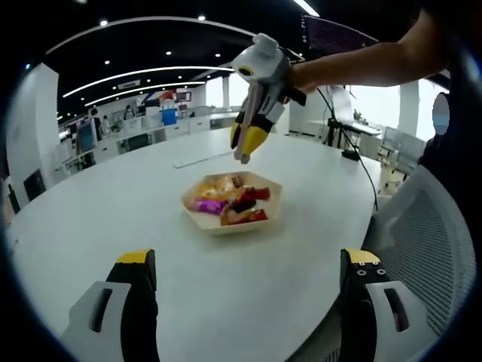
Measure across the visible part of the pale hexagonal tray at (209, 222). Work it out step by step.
True size ≈ 20.5 cm
Edge pixels: (184, 208), (280, 197)
Apparent size = sqrt((280 - 184)^2 + (208 - 197)^2) = 97 px
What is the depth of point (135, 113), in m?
4.522
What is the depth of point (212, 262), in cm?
21.0
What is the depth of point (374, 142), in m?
1.576
